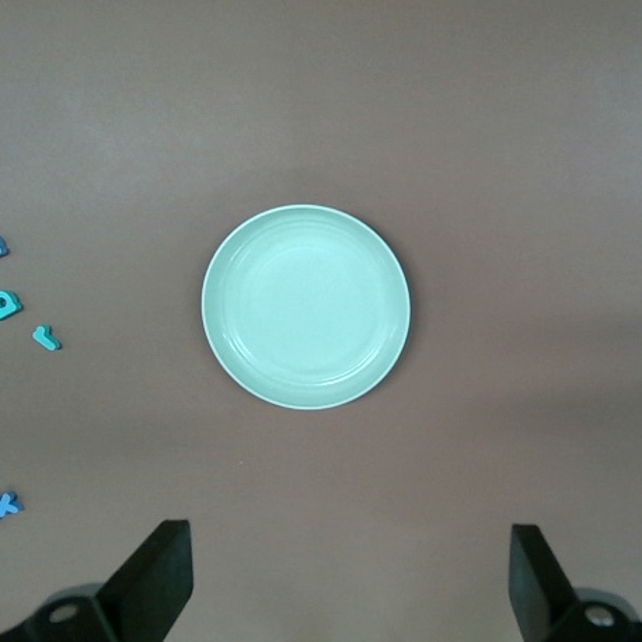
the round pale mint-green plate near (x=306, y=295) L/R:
left
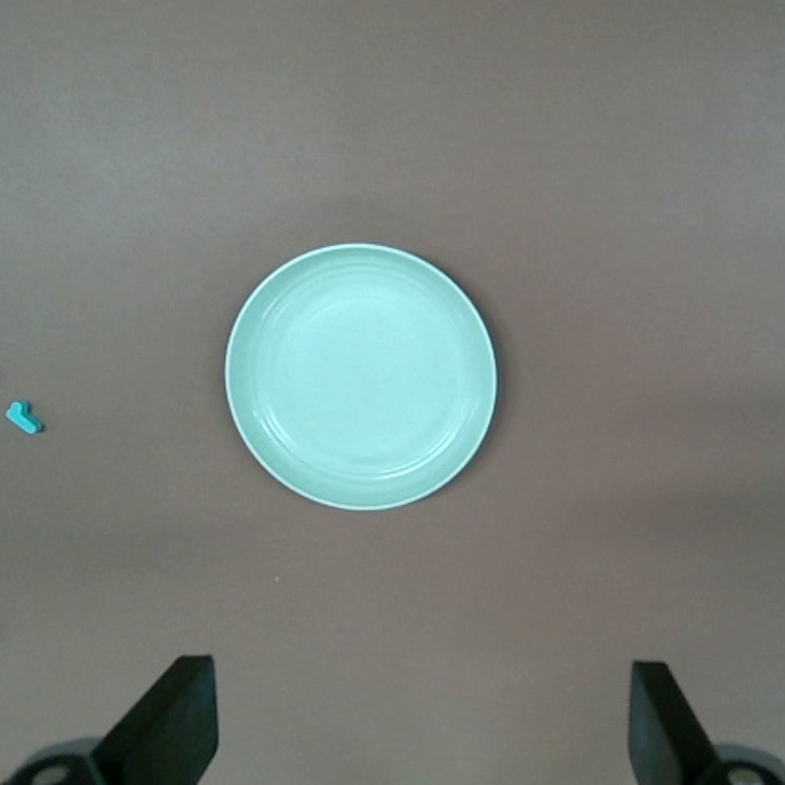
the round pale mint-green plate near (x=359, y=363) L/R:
left
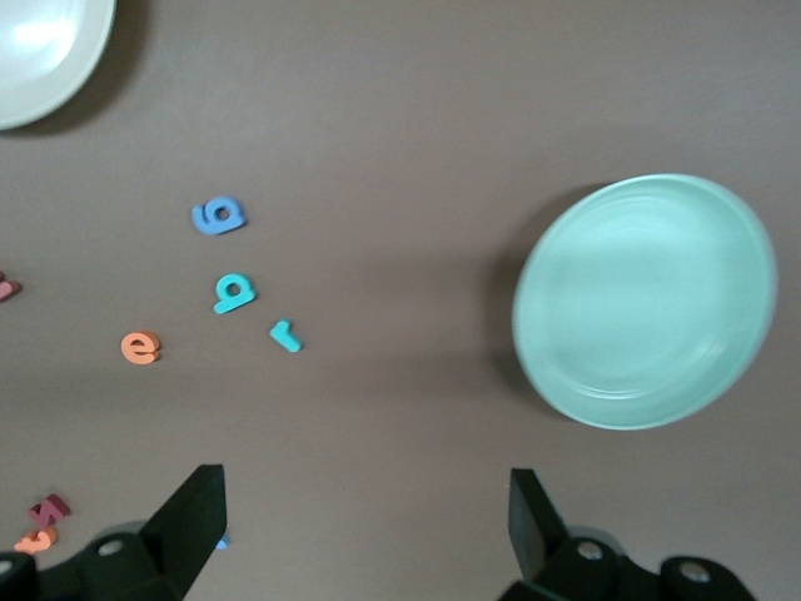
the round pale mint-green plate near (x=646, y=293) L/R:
right
